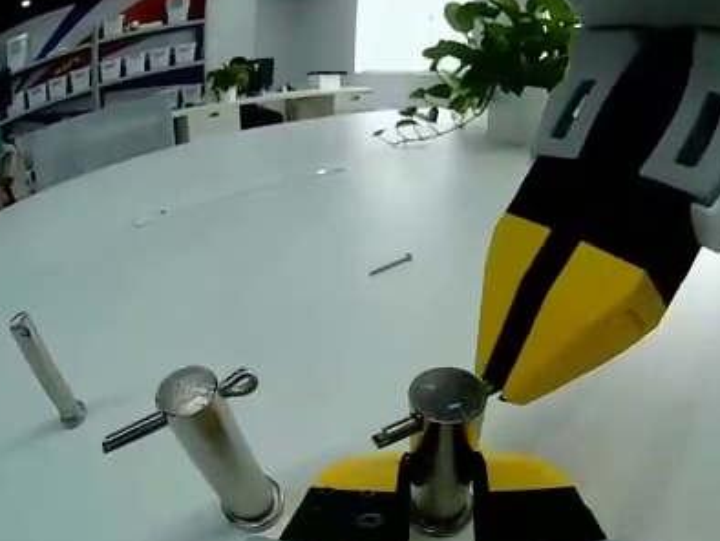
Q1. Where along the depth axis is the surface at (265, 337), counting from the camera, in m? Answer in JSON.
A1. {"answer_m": 0.22}

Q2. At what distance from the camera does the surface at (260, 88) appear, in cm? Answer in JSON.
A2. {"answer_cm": 328}

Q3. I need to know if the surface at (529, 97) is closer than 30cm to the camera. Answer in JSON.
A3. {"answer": false}

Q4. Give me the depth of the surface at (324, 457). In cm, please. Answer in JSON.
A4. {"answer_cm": 14}

